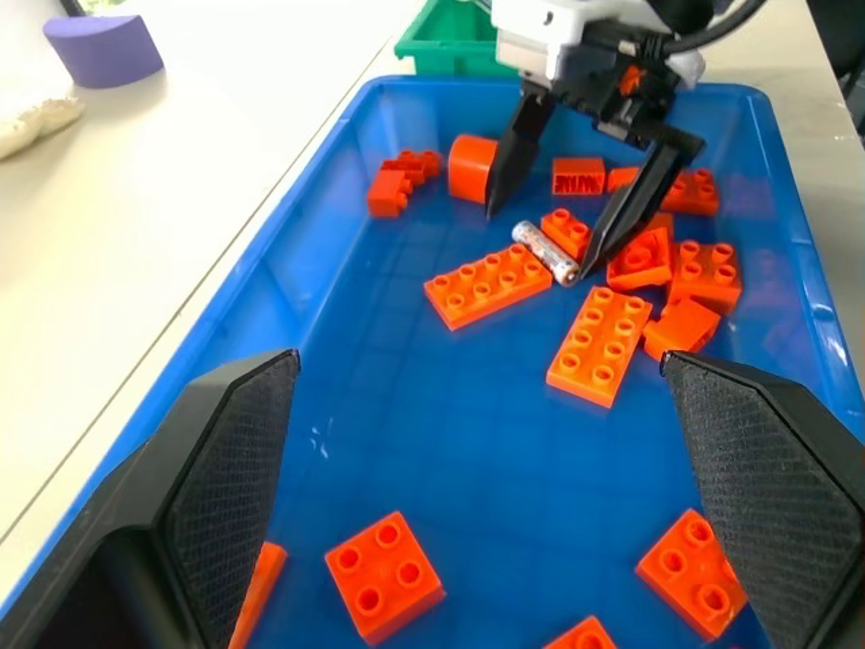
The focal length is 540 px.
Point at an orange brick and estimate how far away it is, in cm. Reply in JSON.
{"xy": [388, 584], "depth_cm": 17.3}
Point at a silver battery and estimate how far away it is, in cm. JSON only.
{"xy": [550, 256], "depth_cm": 27.2}
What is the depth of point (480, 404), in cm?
23.2
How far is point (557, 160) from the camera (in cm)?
32.4
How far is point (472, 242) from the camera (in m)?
0.301
